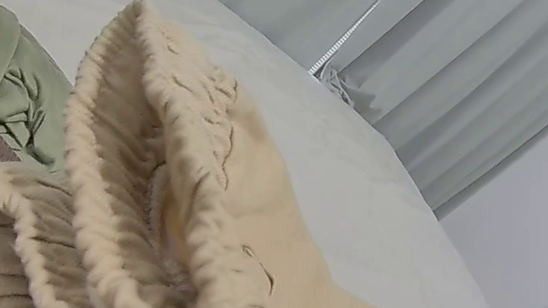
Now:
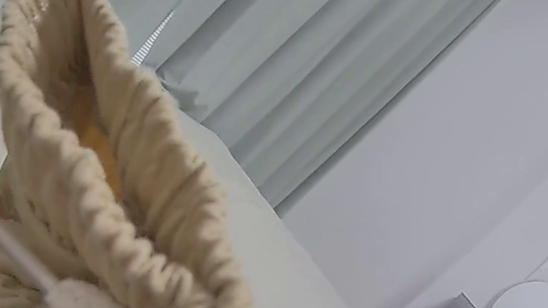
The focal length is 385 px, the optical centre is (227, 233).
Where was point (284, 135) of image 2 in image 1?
[449, 143]
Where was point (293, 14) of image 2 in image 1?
[471, 27]
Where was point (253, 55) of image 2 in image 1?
[430, 64]
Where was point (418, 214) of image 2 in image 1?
out of view
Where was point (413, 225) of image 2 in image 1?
out of view
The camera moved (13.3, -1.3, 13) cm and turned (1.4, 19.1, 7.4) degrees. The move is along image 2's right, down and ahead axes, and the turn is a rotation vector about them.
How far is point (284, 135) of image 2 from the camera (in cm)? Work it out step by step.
Same point in image 1: (449, 143)
Lens distortion: too large to triangulate
Depth by eye ≈ 183.0 cm
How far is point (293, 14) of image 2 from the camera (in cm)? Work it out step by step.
Same point in image 1: (471, 27)
Lens distortion: too large to triangulate
Depth by eye ≈ 134.4 cm
